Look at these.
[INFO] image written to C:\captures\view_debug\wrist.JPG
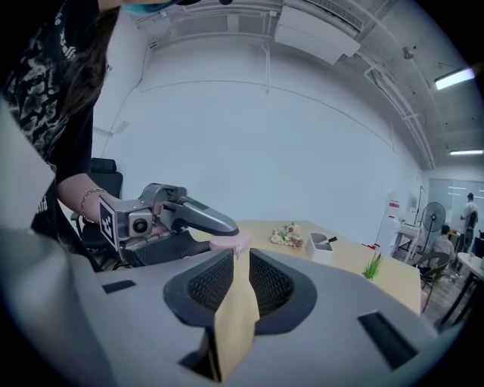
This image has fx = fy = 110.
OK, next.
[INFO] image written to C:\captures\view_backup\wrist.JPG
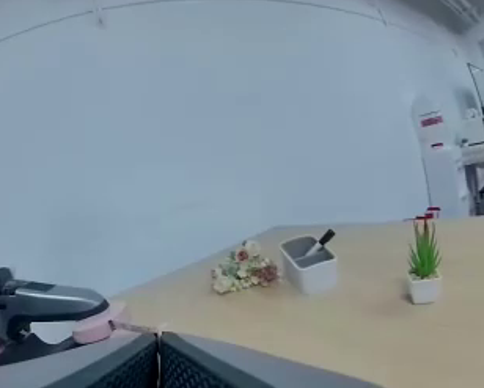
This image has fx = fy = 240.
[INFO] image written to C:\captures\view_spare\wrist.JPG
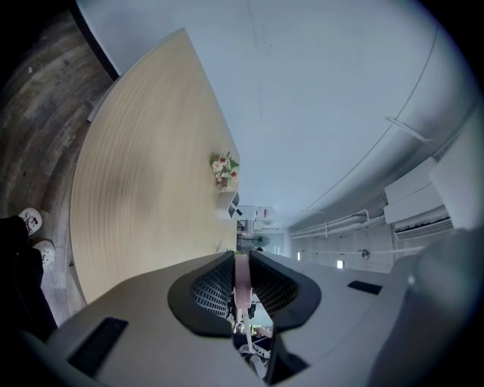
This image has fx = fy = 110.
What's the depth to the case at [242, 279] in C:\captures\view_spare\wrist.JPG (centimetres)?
approximately 8.9 cm
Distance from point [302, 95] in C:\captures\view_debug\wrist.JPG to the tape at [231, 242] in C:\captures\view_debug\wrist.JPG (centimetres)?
approximately 164.3 cm
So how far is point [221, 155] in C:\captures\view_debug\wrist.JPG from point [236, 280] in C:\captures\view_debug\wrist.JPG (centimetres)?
approximately 97.1 cm
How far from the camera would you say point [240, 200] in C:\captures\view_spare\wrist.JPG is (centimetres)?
approximately 234.1 cm
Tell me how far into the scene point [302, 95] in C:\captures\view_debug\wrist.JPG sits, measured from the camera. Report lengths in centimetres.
approximately 98.5 cm
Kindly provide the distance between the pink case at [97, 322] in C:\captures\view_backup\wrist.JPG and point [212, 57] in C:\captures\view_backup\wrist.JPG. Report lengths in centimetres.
approximately 139.3 cm
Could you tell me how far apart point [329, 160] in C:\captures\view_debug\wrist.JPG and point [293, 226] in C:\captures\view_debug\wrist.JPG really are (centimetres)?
approximately 102.3 cm
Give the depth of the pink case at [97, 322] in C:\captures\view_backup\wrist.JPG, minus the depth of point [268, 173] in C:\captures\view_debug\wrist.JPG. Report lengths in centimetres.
-90.1 cm
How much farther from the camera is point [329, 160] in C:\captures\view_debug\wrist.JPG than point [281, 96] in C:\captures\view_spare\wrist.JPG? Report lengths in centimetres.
47.7 cm
